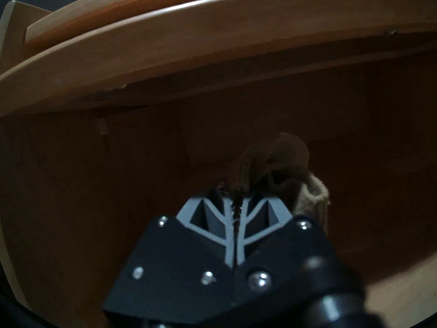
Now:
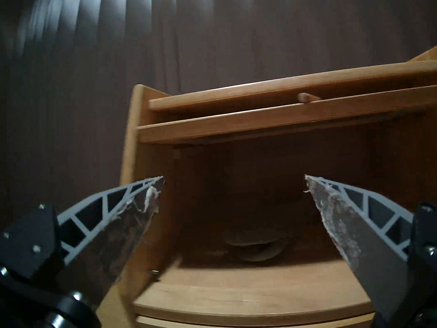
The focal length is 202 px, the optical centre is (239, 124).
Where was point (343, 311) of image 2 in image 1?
out of view
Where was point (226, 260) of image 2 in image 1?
hidden
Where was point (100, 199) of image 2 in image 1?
on the gripper
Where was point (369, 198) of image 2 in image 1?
on the gripper
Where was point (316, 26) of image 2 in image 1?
out of view
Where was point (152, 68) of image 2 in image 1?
hidden
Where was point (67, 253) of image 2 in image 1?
on the gripper
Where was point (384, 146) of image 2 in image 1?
[397, 90]
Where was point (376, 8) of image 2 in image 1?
out of view
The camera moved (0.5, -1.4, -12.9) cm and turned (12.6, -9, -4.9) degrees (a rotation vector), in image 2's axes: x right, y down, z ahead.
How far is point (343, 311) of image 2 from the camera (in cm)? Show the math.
Same point in image 1: out of view, so can't triangulate
Depth by eye ≈ 12.8 cm
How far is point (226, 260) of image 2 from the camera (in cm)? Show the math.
Same point in image 1: hidden, so can't triangulate
Depth by eye ≈ 22.6 cm
